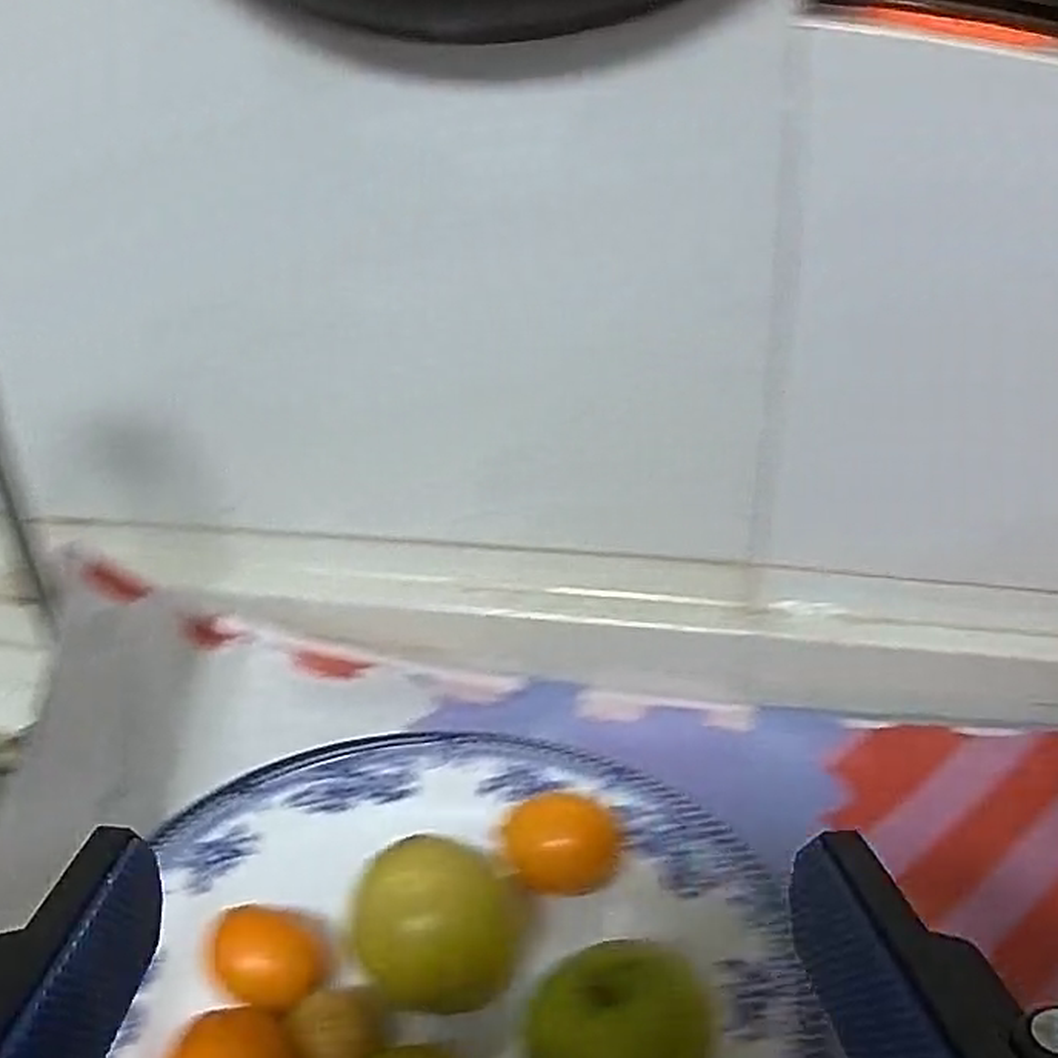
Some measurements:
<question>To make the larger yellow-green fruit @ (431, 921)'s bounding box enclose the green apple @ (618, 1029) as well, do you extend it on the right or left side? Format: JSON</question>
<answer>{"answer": "right"}</answer>
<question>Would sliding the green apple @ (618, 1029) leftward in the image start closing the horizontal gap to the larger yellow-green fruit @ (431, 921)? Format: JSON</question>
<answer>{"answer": "yes"}</answer>
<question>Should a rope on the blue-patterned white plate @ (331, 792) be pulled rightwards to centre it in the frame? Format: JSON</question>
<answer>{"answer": "yes"}</answer>
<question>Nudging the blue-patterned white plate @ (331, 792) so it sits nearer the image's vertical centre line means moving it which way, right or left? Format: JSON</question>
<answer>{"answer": "right"}</answer>
